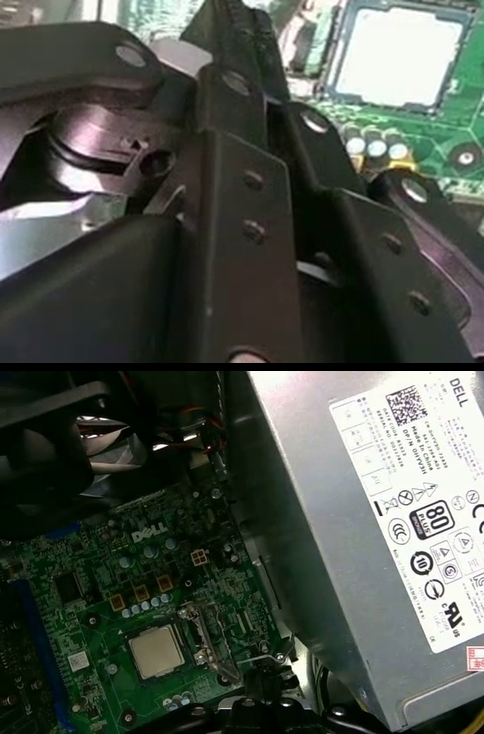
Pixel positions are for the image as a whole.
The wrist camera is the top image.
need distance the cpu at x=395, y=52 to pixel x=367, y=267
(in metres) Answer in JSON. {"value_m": 0.146}
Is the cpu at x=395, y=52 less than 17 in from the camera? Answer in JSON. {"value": true}
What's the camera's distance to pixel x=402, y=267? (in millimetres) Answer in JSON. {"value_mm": 94}
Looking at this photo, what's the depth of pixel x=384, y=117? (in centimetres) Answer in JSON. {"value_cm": 24.6}
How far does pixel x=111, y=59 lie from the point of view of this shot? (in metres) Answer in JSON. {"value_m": 0.105}
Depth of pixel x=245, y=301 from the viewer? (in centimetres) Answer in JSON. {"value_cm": 7.4}
